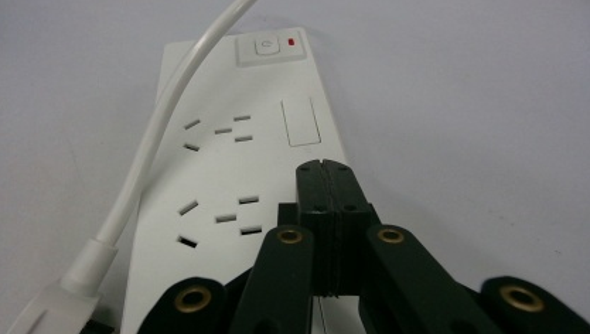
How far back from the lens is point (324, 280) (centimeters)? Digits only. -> 7.9
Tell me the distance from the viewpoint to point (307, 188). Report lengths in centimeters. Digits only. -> 8.7
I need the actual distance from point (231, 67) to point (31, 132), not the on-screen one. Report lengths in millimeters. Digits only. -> 123
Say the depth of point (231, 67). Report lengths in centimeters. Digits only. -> 16.5
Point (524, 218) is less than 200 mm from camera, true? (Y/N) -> Y
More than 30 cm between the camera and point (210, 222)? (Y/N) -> N
